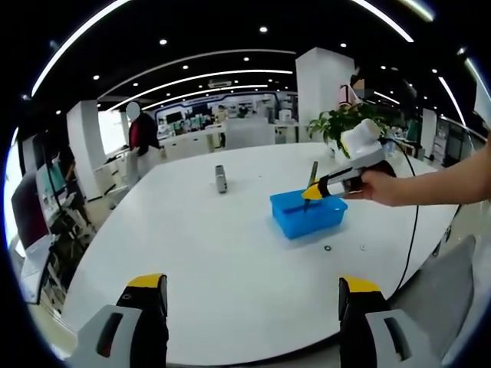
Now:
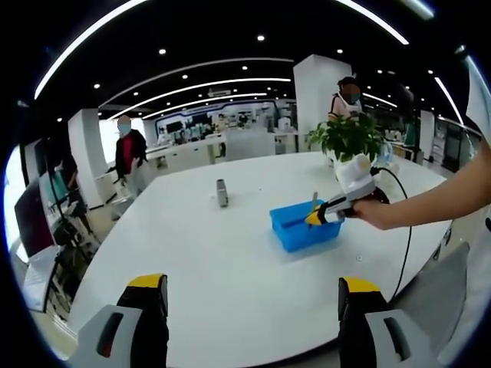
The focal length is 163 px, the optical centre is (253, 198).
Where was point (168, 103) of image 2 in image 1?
[168, 94]
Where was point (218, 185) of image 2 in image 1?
[217, 171]
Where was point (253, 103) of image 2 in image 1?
[254, 95]
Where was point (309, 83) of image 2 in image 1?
[311, 75]
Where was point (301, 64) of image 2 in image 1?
[304, 57]
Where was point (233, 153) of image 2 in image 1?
[233, 143]
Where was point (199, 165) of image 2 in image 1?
[198, 154]
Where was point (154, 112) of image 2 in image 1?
[154, 103]
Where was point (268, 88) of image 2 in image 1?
[270, 80]
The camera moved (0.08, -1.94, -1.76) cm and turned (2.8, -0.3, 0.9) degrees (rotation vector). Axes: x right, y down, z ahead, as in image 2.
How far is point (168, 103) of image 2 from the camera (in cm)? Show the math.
In image 1: (168, 94)
Lens distortion: too large to triangulate
Depth ~ 451.2 cm
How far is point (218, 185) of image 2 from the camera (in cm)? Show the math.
In image 1: (217, 171)
Lens distortion: small
Without the rotation = (217, 171) rotated by (-2.8, 0.3, -0.9) degrees = (218, 180)
Disparity in y = 180 - 185 = -5 px, too small to triangulate
Depth ~ 58.8 cm
